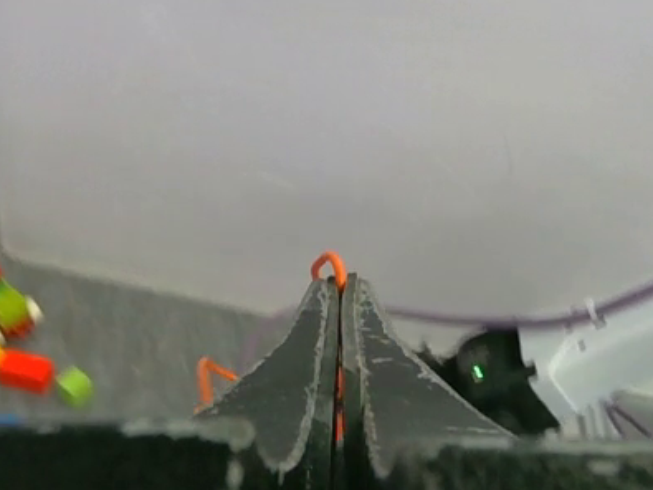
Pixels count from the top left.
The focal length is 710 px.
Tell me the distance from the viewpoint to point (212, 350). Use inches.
approx. 33.1 in
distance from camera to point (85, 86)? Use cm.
approx. 79.2 cm
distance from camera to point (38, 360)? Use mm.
approx. 759 mm
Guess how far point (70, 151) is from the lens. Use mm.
approx. 850 mm
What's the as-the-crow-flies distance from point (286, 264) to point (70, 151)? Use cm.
approx. 29.4 cm
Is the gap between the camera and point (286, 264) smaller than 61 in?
yes
